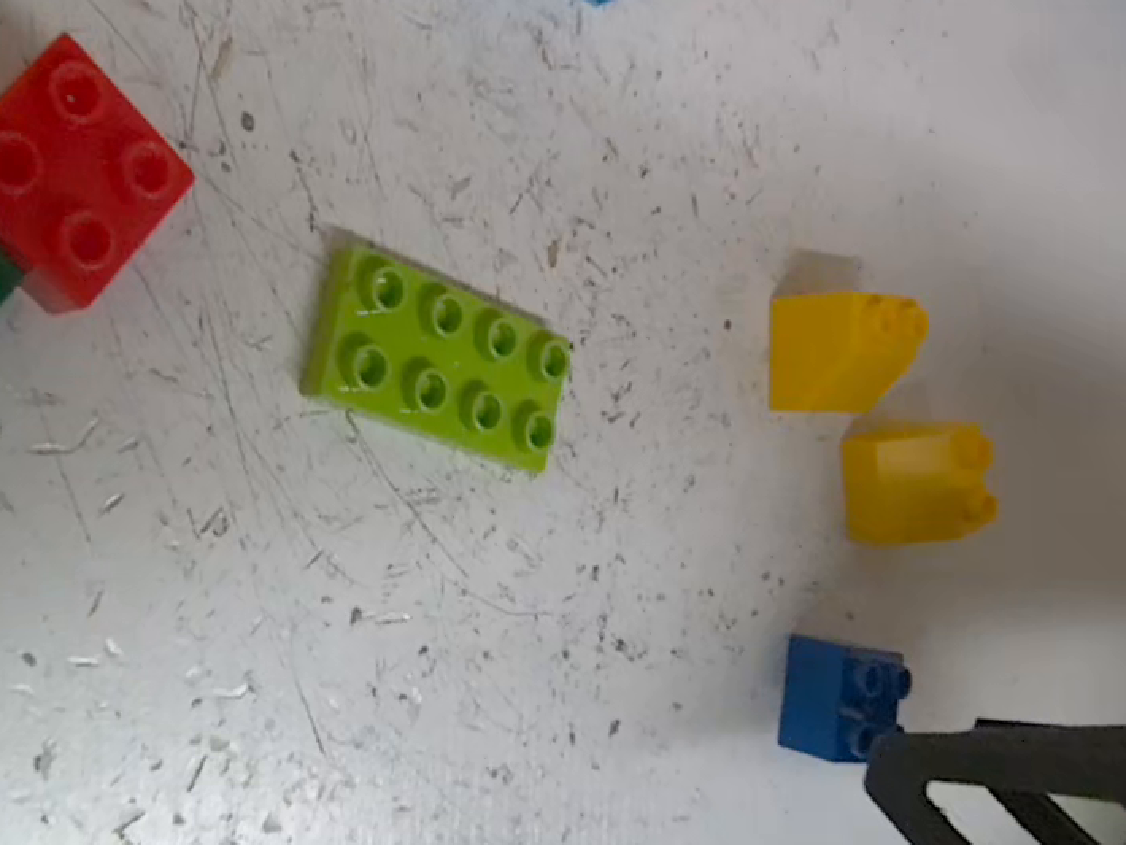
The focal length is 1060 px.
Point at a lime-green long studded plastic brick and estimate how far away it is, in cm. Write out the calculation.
Position in the image: (431, 356)
Endpoints: (417, 430), (466, 289)
Size in pixels = sqrt((466 - 417)^2 + (430 - 289)^2) = 149 px
Real size: about 3.1 cm
Depth = focal length * real size / size in pixels = 1060 * 3.1 / 149 = 22.1 cm
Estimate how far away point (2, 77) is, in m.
0.189
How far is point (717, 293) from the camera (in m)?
0.300
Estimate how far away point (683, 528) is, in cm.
29.3
